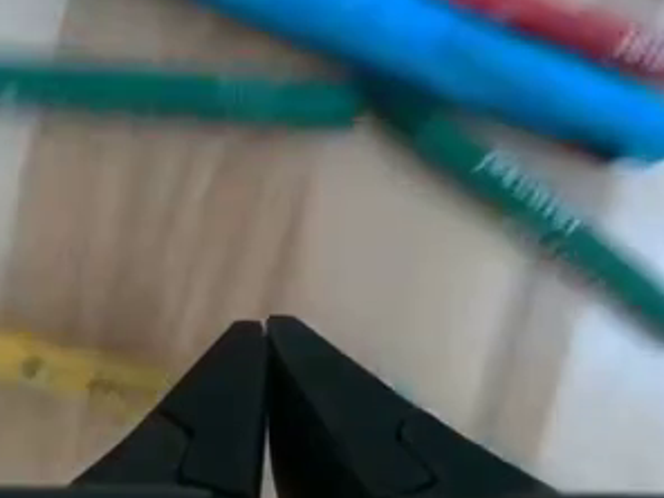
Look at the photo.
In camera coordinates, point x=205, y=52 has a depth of 11.6 cm.
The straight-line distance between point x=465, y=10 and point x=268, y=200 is 4.6 cm.
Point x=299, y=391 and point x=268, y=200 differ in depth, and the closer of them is point x=299, y=391.
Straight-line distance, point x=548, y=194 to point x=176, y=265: 6.9 cm.
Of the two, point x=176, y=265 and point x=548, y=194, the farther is point x=548, y=194.
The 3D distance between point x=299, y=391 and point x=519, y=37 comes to 7.9 cm.
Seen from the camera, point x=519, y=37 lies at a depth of 13.1 cm.
